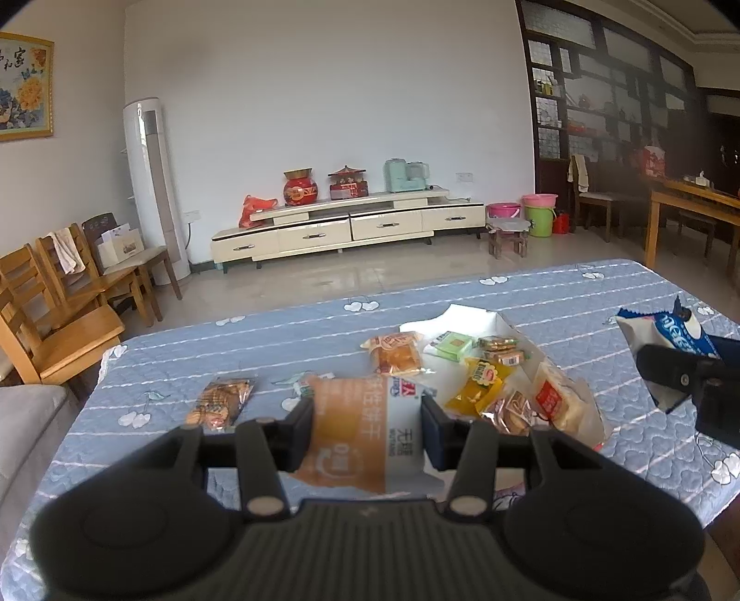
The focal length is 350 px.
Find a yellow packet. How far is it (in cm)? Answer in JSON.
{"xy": [477, 386], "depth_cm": 34.9}
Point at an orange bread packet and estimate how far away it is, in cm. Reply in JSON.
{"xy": [396, 354], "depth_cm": 43.6}
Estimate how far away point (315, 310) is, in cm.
64.8
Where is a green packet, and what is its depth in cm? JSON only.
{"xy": [451, 346], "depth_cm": 46.2}
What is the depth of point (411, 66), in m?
2.124
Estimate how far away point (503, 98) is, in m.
2.281
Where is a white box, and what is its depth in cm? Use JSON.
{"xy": [481, 324], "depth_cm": 50.7}
